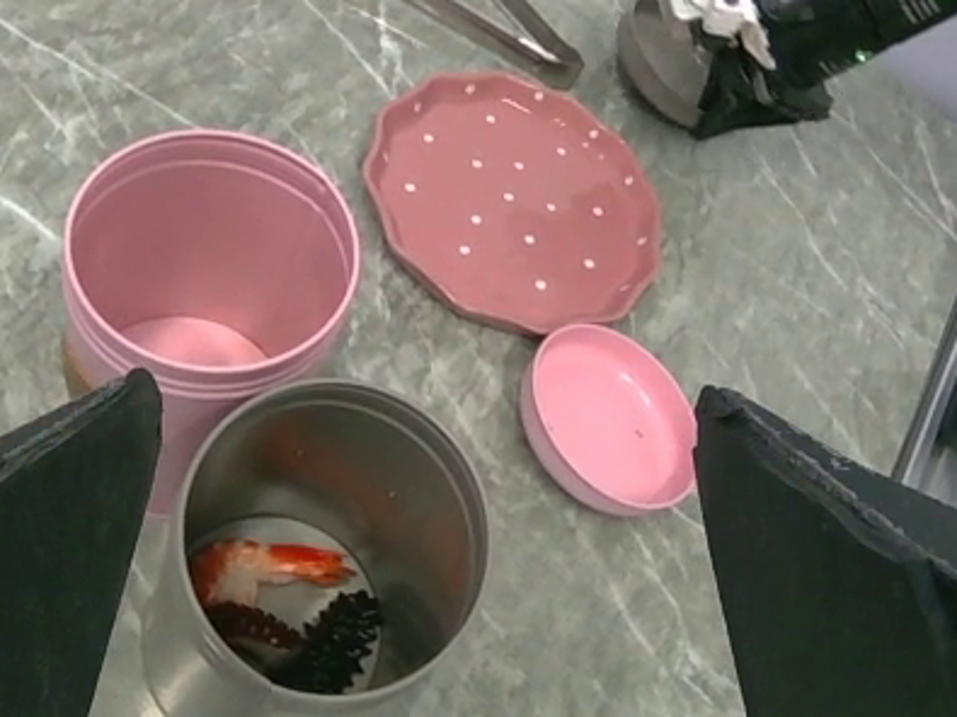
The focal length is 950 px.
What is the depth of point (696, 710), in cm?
47.5
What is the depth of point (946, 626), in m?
0.071
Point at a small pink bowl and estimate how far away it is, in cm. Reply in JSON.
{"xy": [602, 408], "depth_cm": 54.1}
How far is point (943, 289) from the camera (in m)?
0.711
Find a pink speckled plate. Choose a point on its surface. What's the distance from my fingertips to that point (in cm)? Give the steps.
Where the fingertips would meet: pixel (424, 405), depth ≈ 14.9 cm
Pink speckled plate: pixel (509, 199), depth ≈ 59.9 cm
Forward = object depth - fingertip depth = 59.9 - 14.9 = 45.0 cm
Right of the fingertips ≈ 3.6 cm
Down from the fingertips ≈ -7.6 cm
Distance = sqrt(forward^2 + right^2 + down^2) = sqrt(45.0^2 + 3.6^2 + (-7.6)^2) = 45.8 cm
